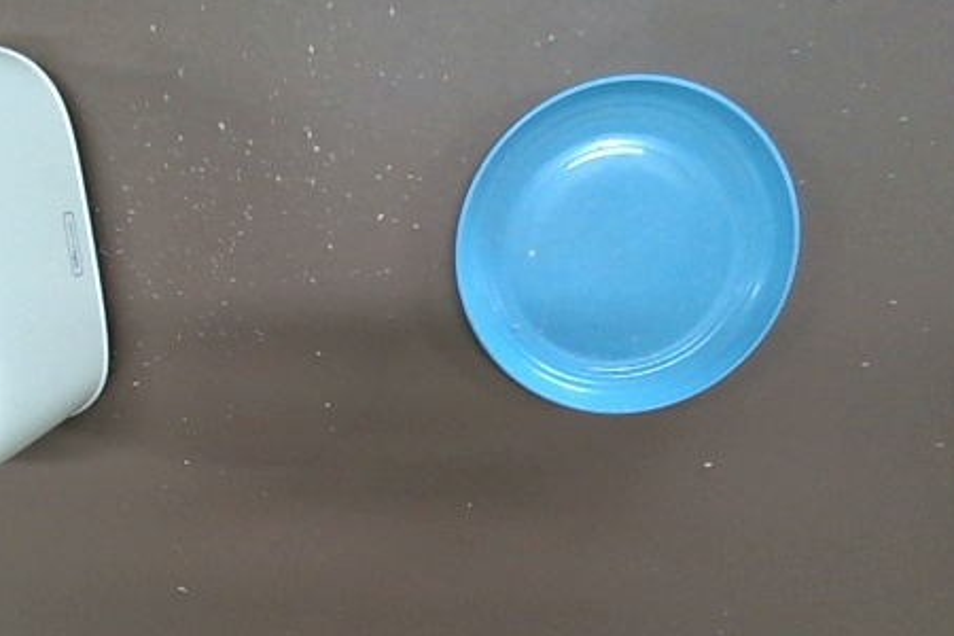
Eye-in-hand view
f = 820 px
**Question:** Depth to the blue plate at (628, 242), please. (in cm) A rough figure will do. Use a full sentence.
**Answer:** Seen from the camera, the blue plate at (628, 242) lies at a depth of 50 cm.

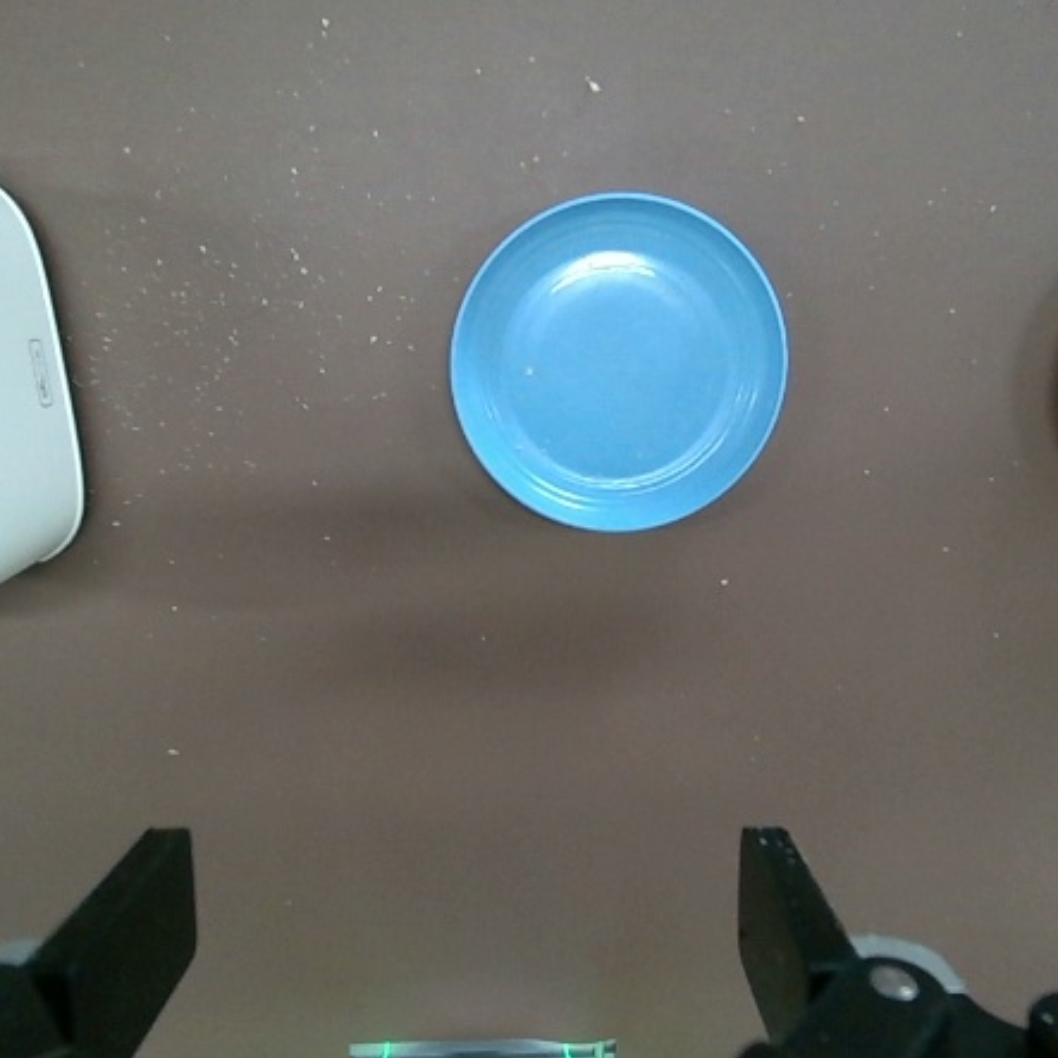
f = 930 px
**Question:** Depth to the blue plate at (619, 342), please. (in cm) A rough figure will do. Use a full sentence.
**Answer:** Seen from the camera, the blue plate at (619, 342) lies at a depth of 56 cm.

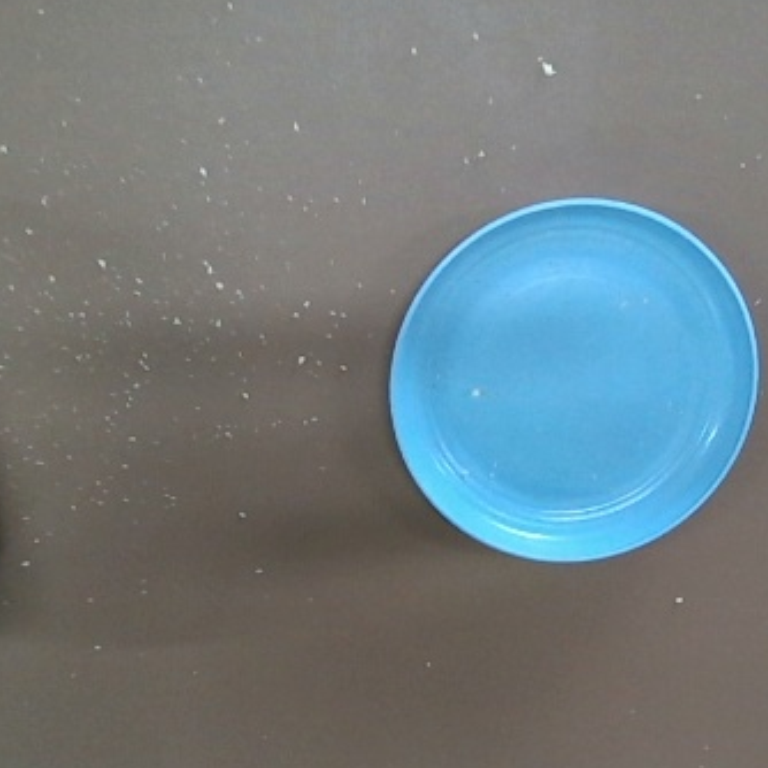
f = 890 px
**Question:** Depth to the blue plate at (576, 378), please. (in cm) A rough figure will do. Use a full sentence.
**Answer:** Seen from the camera, the blue plate at (576, 378) lies at a depth of 49 cm.

